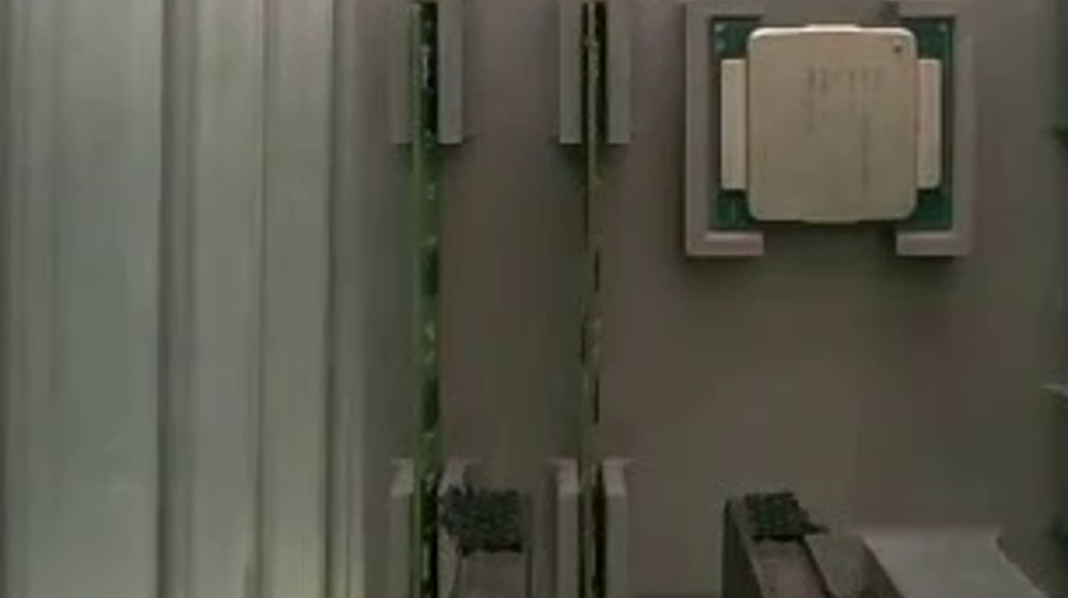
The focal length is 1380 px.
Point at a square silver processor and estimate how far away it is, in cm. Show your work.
Position in the image: (835, 89)
Edge pixels: (833, 26), (833, 222)
Size in pixels = 222 - 26 = 196 px
Physical size ~ 4.3 cm
Depth = focal length * physical size / size in pixels = 1380 * 4.3 / 196 = 30.3 cm
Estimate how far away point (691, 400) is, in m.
0.32
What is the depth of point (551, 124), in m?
0.32
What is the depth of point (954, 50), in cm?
30.8
